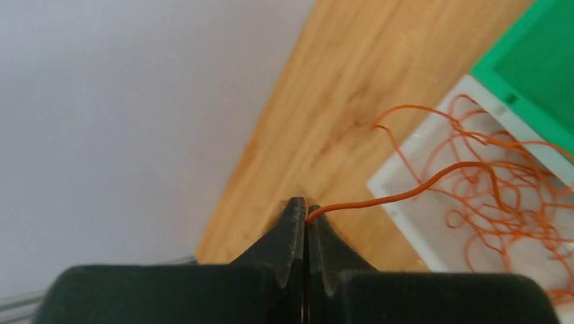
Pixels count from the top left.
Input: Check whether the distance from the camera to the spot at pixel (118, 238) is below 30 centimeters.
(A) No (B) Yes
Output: (A)
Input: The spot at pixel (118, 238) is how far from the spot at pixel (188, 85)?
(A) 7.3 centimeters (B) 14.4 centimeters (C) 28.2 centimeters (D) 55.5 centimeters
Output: (C)
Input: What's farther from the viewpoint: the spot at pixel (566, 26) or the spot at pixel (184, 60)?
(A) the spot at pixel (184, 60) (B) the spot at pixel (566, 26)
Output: (A)
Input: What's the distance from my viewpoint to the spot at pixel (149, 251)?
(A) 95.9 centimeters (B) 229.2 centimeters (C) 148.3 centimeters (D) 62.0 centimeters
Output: (D)
